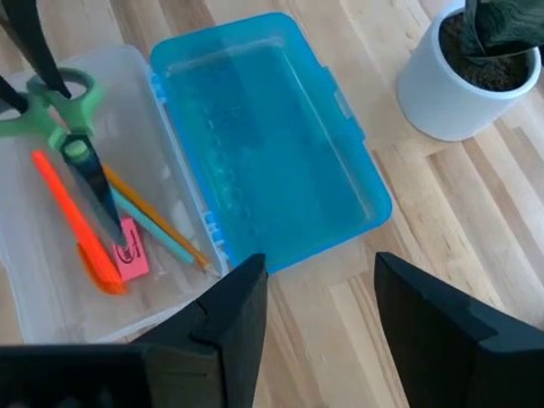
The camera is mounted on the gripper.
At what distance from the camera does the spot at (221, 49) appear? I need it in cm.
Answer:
about 34.2 centimeters
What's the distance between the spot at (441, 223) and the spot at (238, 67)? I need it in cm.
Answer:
about 23.4 centimeters
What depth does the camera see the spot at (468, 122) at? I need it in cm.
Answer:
about 31.0 centimeters
